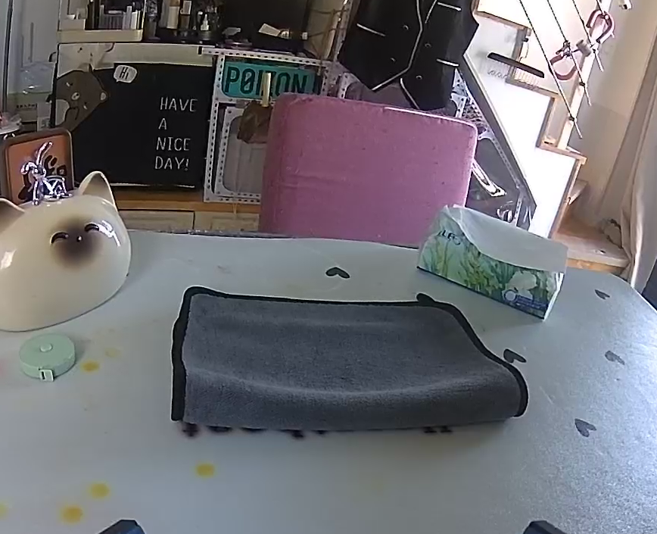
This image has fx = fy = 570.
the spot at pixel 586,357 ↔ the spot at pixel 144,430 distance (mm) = 480
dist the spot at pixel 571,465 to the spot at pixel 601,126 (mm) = 2804
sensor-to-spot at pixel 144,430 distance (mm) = 378
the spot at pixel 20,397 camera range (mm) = 383
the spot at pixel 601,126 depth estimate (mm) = 2744
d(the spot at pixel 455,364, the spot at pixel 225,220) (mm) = 1724
